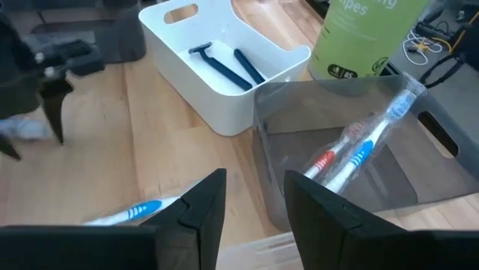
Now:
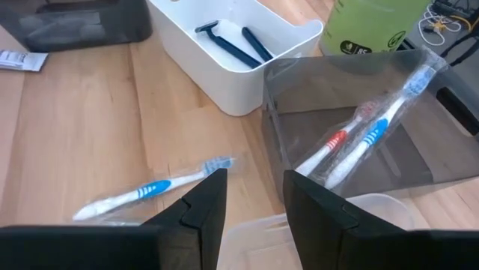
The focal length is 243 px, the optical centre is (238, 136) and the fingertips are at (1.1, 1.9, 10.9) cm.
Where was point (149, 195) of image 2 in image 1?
[139, 215]
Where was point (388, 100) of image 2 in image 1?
[373, 122]
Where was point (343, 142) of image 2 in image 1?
[331, 163]
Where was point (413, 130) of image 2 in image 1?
[398, 151]
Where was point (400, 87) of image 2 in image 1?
[384, 110]
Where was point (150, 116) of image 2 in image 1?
[142, 135]
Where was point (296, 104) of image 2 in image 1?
[286, 125]
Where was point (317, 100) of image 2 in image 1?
[307, 120]
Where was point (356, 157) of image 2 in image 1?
[344, 177]
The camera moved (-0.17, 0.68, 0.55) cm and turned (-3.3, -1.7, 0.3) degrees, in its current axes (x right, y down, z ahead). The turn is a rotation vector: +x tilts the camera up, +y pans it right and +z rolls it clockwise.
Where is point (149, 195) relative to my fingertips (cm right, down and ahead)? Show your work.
Match in image 1: (139, 215)
Lens distortion: small
Corrected for the turn = (139, 215) rotated by (3.3, 1.7, -0.3) degrees = (149, 199)
Disparity in y = 199 - 195 = 4 px, too small to triangulate
Estimated depth: about 23.6 cm
Right of the camera = (x - centre x) * depth / focal length = (149 - 238) * 23.6 / 243 = -8.6 cm
Down from the camera = (y - centre y) * depth / focal length = (195 - 136) * 23.6 / 243 = 5.7 cm
Offset = (right, down, depth) - fingertips = (-8.6, 5.7, 23.6) - (1.1, 1.9, 10.9) = (-9.7, 3.8, 12.7) cm
Between the fingers? no
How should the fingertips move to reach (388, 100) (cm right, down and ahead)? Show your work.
Match in image 1: (373, 122)
Lens distortion: small
Corrected for the turn = (373, 122) rotated by (3.3, 1.7, -0.3) degrees = (383, 107)
Disparity in y = 107 - 100 = 7 px, too small to triangulate
Estimated depth: about 25.7 cm
Right of the camera = (x - centre x) * depth / focal length = (388 - 238) * 25.7 / 243 = 15.9 cm
Down from the camera = (y - centre y) * depth / focal length = (100 - 136) * 25.7 / 243 = -3.8 cm
Offset = (right, down, depth) - fingertips = (15.9, -3.8, 25.7) - (1.1, 1.9, 10.9) = (14.8, -5.7, 14.8) cm
Between the fingers? no
